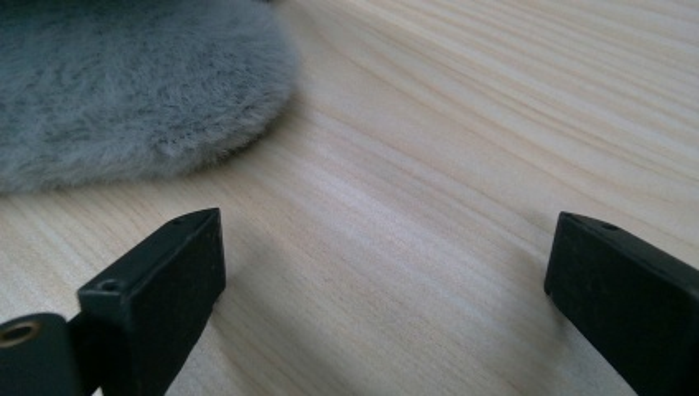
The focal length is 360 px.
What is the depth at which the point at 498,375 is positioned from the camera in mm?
91

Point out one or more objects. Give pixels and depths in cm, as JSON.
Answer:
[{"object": "grey mitten", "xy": [124, 91], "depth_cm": 12.1}]

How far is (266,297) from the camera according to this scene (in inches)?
3.96

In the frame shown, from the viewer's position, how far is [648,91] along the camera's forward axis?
0.133 m

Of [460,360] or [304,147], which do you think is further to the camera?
[304,147]

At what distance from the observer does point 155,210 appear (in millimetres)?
112

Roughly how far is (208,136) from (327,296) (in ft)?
0.206

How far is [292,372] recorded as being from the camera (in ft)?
0.302

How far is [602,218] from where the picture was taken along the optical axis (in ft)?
0.365

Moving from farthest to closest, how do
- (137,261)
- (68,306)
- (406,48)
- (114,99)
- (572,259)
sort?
(406,48) > (114,99) > (68,306) > (572,259) > (137,261)

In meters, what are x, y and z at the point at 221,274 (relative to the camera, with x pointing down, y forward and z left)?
(0.020, 0.093, 0.033)

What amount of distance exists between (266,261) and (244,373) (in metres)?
0.030

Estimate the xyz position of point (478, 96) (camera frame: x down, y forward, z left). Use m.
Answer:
(-0.038, 0.133, -0.048)

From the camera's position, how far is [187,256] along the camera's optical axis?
0.066 m

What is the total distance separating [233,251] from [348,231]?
1.38 inches

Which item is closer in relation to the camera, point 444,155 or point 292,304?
point 292,304

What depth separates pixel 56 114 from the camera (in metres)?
0.116

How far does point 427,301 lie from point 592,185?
68 mm
